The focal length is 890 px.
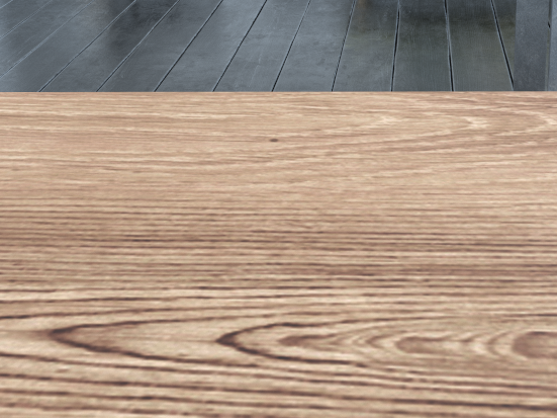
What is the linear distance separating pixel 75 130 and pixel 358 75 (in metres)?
2.48

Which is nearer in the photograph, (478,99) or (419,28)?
(478,99)

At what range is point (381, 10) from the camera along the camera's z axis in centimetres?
318

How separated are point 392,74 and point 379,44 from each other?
26 cm

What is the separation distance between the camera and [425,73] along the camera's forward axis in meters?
2.61

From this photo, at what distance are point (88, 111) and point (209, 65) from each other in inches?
103

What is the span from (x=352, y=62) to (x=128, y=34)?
85cm

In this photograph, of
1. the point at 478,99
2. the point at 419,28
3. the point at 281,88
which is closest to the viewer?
the point at 478,99

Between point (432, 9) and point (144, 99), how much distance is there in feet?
10.1

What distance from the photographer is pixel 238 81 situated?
8.67 ft

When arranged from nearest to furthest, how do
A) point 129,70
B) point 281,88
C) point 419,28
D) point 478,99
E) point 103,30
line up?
point 478,99
point 281,88
point 129,70
point 419,28
point 103,30

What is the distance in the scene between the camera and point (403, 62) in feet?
8.87

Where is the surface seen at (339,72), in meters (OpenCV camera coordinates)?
(0.18, -0.41, 2.66)

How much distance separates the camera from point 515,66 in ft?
7.29

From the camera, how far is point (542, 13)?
2143 millimetres

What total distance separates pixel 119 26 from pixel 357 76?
1019 mm

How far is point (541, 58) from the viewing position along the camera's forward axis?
2.20m

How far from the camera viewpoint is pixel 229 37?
3.01m

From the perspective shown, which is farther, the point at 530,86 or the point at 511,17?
the point at 511,17

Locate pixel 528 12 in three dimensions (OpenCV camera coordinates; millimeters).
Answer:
(624, -484, 2148)

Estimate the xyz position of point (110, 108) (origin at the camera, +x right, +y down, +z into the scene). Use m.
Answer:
(-0.04, -0.02, 0.21)

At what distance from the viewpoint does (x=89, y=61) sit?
2.88 meters
